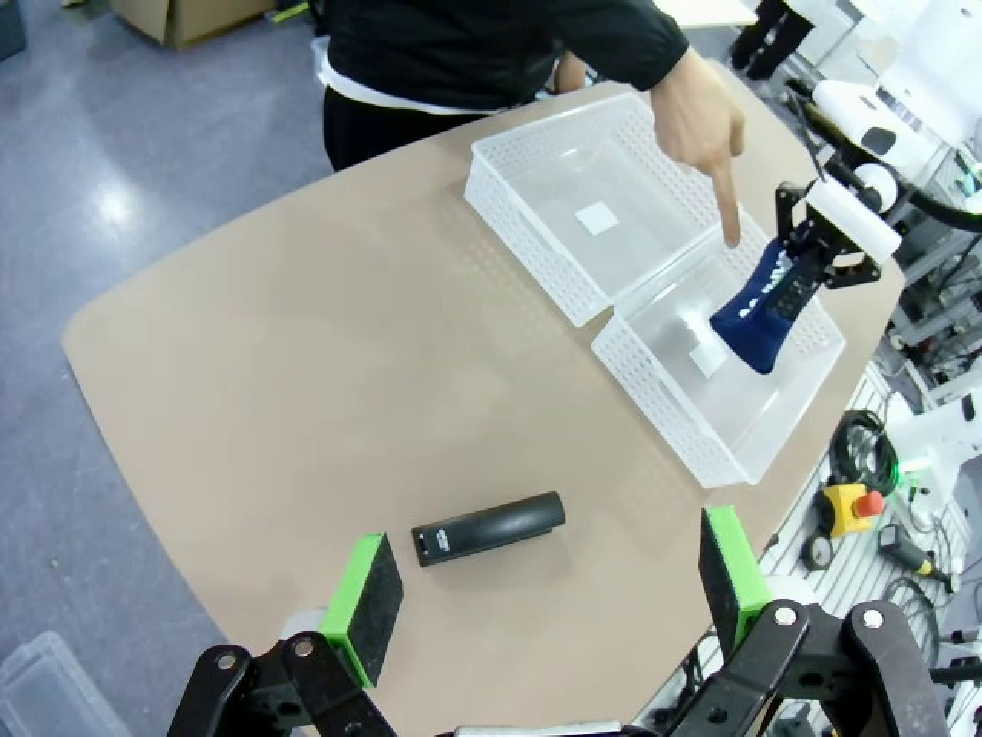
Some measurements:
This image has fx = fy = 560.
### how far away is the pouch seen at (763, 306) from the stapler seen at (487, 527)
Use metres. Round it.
about 0.30 metres

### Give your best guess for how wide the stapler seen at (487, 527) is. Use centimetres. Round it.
about 3 centimetres

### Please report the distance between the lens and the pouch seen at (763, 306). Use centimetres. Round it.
about 45 centimetres

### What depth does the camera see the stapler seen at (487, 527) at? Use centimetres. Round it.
about 42 centimetres

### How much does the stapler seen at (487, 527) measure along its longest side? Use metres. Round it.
about 0.12 metres

